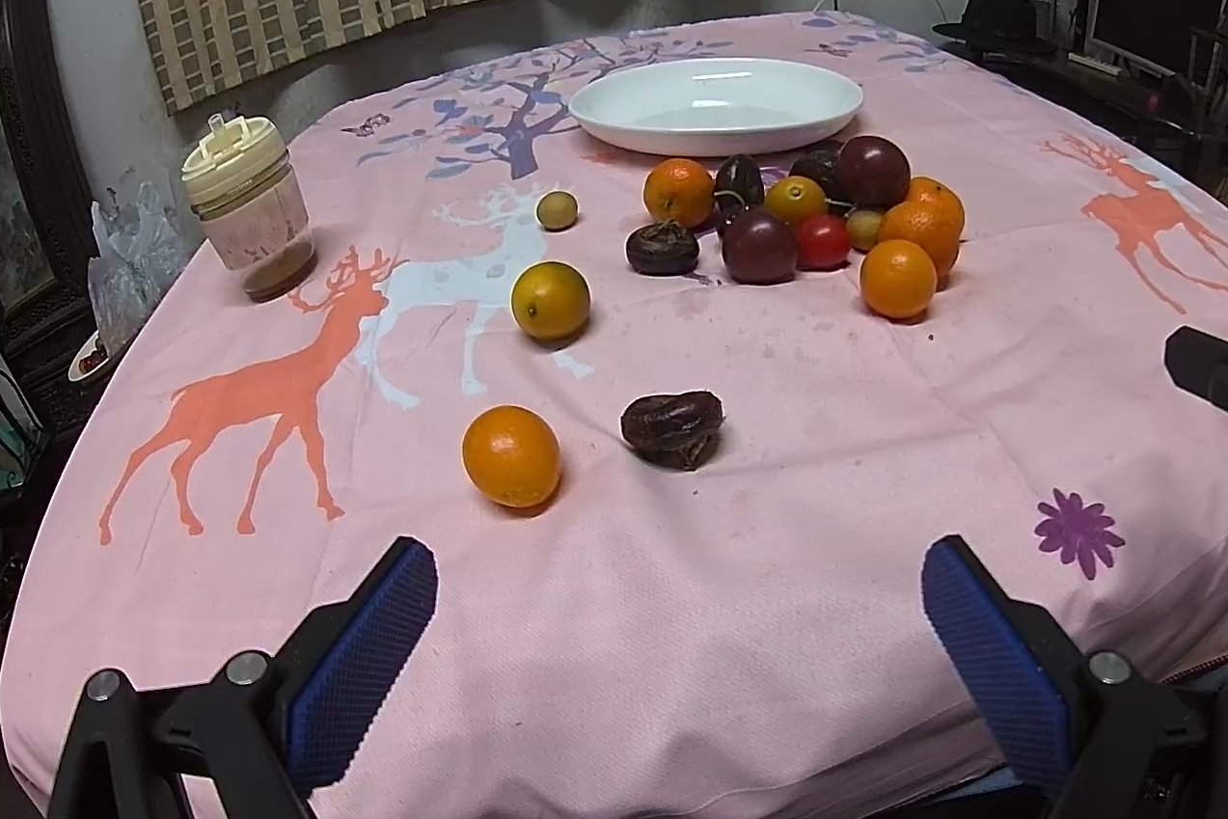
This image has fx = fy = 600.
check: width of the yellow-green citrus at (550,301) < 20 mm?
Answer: Nope.
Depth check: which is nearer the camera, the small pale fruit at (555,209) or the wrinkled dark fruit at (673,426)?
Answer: wrinkled dark fruit
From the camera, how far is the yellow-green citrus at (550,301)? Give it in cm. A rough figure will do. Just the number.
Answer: 26
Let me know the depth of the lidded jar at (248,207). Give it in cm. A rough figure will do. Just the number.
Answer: 31
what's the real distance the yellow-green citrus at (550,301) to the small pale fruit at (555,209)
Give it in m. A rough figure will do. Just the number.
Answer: 0.13
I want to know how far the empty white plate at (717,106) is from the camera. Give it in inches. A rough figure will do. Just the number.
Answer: 21
